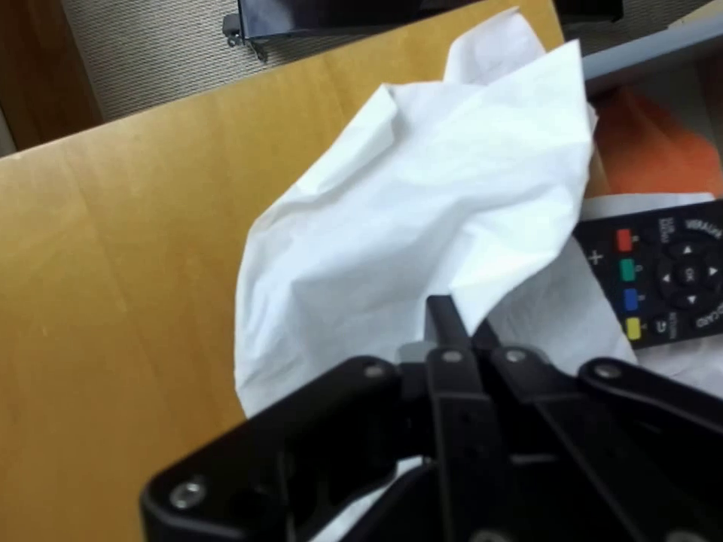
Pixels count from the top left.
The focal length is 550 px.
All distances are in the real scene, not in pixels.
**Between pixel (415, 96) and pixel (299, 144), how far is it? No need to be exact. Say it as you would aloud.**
Forty-seven millimetres.

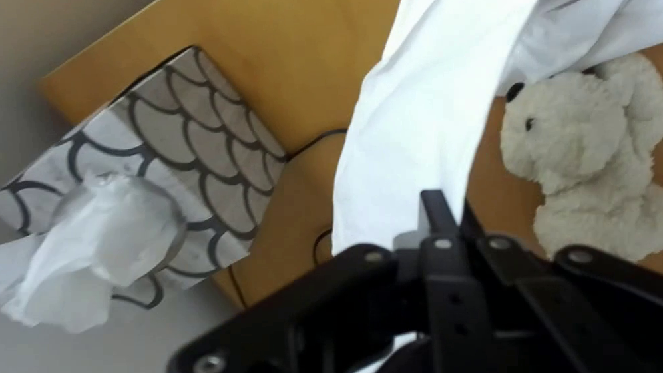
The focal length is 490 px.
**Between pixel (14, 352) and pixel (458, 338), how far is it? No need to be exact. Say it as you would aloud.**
Three hundred fifty millimetres.

